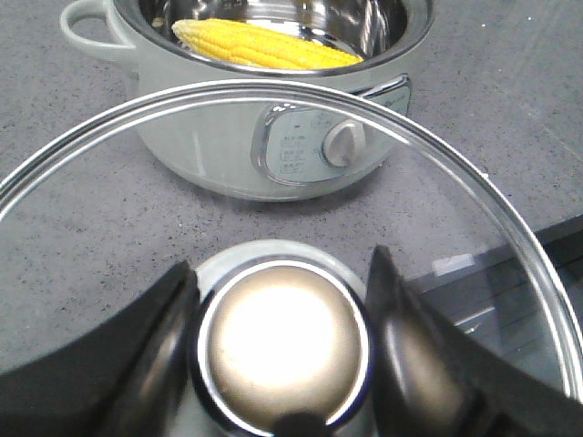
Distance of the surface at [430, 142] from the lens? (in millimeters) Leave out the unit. 184
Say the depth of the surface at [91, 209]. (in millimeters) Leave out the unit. 355
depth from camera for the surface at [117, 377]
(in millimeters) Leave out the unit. 69
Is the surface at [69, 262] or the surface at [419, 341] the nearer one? surface at [419, 341]
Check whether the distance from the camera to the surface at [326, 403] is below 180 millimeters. Yes
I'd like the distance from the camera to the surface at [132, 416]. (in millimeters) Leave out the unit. 75
